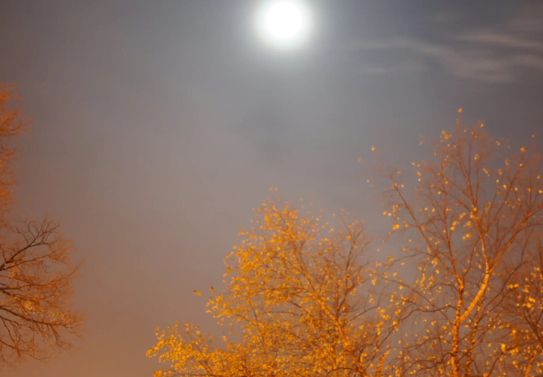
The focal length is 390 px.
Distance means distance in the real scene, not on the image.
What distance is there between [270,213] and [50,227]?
15.2ft

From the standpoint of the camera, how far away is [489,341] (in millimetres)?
5192

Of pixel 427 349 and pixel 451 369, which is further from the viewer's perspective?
pixel 427 349

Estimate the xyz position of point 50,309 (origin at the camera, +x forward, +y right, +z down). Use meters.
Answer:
(7.45, -4.14, 2.27)

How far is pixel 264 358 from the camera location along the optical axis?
20.2ft

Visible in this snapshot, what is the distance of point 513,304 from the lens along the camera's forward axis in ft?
23.9

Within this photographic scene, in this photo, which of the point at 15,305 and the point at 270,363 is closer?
the point at 270,363

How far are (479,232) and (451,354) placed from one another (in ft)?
5.30

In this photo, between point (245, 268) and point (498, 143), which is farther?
point (245, 268)

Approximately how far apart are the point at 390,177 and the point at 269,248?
7.54 ft

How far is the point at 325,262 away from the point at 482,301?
7.86 ft

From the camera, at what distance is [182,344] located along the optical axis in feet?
19.9

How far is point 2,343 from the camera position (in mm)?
7107

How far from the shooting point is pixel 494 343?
5.19 meters

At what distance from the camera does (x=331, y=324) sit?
20.9 feet

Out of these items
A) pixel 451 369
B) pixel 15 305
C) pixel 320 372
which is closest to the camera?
pixel 451 369

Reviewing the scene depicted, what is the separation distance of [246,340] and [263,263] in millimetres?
1250

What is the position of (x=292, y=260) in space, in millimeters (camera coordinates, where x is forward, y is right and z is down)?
(6563, 357, 1202)

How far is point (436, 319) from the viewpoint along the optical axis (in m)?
5.58

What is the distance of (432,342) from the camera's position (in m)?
6.00

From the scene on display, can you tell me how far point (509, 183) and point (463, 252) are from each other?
3.77ft

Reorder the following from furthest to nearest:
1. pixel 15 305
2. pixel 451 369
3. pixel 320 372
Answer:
pixel 15 305 → pixel 320 372 → pixel 451 369

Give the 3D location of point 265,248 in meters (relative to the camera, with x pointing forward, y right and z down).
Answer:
(6.57, -0.09, 1.00)
